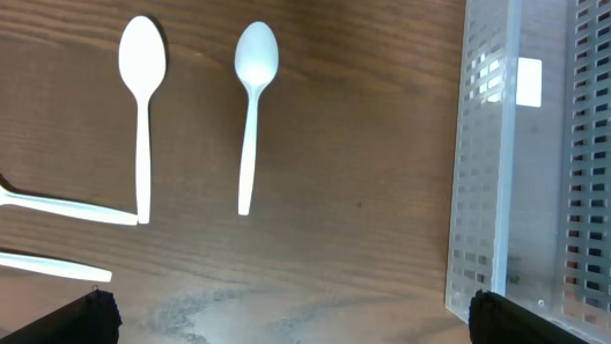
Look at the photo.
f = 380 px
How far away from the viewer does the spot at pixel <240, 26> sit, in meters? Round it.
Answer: 0.33
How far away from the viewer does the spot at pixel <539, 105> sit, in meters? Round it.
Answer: 0.36
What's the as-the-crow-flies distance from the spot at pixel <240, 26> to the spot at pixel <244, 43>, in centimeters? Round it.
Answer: 2
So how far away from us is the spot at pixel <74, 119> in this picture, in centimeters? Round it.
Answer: 30
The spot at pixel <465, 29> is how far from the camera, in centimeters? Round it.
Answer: 36
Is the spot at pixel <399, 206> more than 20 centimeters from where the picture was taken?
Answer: Yes
